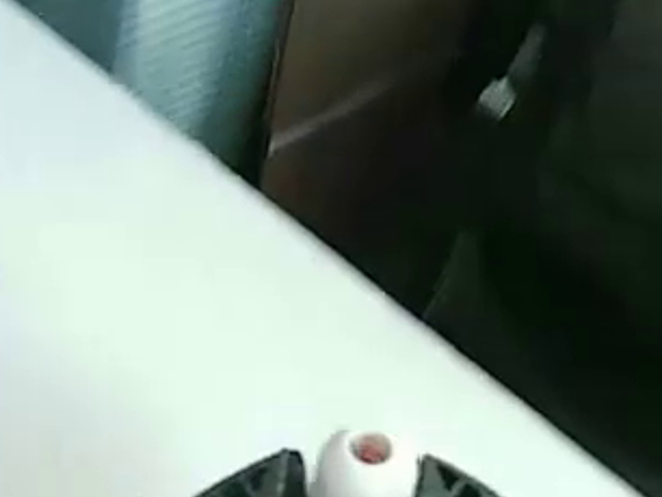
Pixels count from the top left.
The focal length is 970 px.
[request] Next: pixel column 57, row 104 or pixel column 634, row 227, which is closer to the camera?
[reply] That would be pixel column 57, row 104.
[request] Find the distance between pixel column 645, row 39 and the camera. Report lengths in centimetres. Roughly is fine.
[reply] 66 cm, roughly.
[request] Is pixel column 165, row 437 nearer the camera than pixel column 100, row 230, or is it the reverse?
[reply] pixel column 165, row 437
